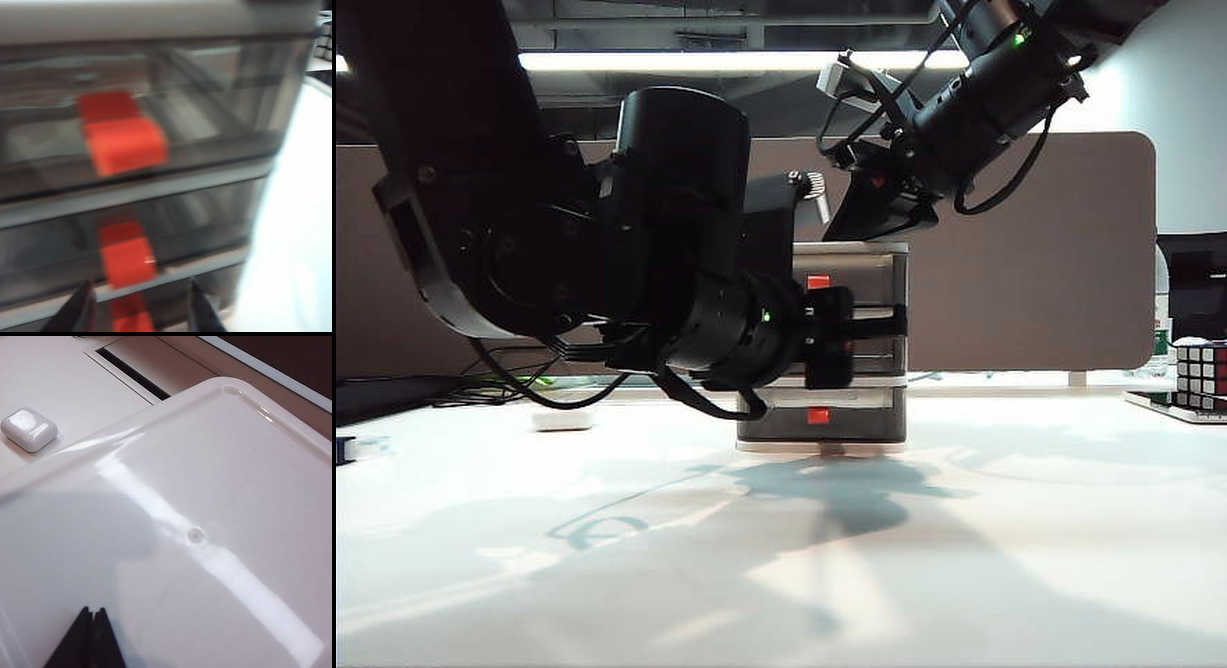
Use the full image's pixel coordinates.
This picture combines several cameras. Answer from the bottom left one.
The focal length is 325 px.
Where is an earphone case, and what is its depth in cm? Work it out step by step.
Location: (29, 429)
Opposite edges: (8, 416), (49, 443)
Size in pixels = √((49 − 8)² + (443 − 416)²) = 49 px
Real size ≈ 5.3 cm
Depth = focal length × real size / size in pixels = 325 × 5.3 / 49 = 35.2 cm
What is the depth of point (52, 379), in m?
0.424
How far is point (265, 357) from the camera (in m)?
0.406
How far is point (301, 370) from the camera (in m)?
0.378
